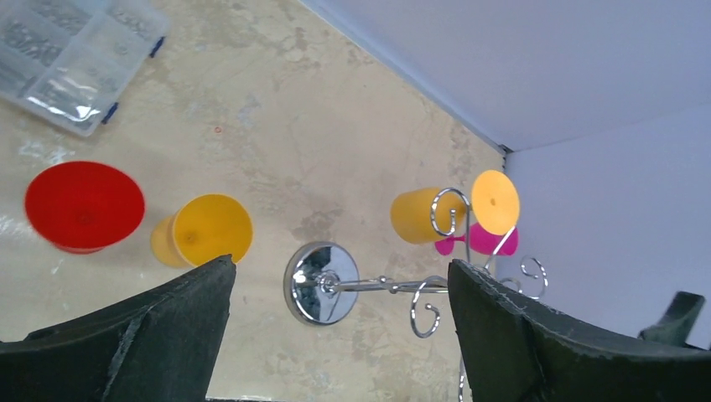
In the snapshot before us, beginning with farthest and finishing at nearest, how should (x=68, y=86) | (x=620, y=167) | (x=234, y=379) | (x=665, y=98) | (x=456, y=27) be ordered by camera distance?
1. (x=620, y=167)
2. (x=665, y=98)
3. (x=456, y=27)
4. (x=234, y=379)
5. (x=68, y=86)

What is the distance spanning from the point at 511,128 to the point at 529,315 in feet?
3.397

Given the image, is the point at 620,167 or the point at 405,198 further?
the point at 620,167

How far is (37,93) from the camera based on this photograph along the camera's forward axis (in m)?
0.399

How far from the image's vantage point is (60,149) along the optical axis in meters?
0.436

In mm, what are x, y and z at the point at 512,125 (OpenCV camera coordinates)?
(422, -221, 999)

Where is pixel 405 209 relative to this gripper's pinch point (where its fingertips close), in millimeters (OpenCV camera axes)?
(69, -17, 351)

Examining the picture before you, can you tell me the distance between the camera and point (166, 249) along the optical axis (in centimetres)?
46.9

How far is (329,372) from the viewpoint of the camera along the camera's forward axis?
628 mm

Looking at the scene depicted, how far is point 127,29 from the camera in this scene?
1.520 ft

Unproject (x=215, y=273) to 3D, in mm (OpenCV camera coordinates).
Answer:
(-50, 24, 124)

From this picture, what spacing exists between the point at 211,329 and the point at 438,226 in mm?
368

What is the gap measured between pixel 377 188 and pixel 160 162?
40.5 centimetres

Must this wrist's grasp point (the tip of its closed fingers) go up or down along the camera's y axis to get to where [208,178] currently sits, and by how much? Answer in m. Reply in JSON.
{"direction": "up", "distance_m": 0.063}

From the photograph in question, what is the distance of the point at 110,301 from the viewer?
0.447 meters

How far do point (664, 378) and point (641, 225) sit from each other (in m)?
0.965

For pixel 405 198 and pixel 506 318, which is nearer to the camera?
pixel 506 318

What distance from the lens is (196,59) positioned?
55.3cm

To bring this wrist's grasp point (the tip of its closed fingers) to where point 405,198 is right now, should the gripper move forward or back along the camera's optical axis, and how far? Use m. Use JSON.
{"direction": "forward", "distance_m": 0.365}

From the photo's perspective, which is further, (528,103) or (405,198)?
(528,103)

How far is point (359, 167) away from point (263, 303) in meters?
0.319

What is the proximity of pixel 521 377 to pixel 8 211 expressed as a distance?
53.8 cm

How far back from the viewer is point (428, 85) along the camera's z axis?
889 mm

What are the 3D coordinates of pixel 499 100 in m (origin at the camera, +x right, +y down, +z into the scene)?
(0.353, -0.265, 0.917)

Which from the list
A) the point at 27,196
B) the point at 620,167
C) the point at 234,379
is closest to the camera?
the point at 27,196

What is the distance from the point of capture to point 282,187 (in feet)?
2.025

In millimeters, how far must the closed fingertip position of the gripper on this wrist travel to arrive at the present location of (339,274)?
506
